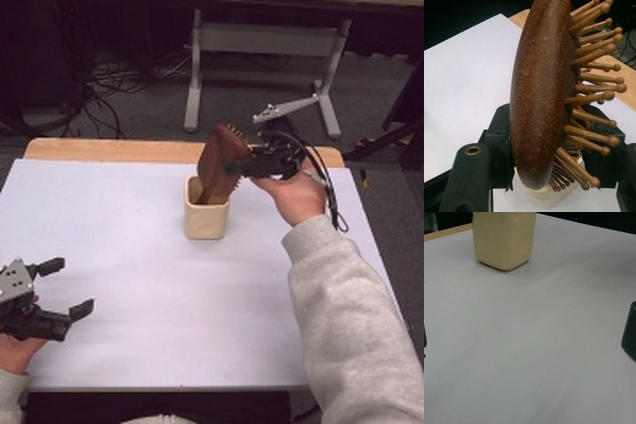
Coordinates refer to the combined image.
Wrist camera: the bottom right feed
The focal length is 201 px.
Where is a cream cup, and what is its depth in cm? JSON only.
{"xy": [504, 234], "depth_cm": 29.1}
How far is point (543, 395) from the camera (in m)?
0.168
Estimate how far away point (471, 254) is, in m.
0.385
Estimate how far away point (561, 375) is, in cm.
18.5
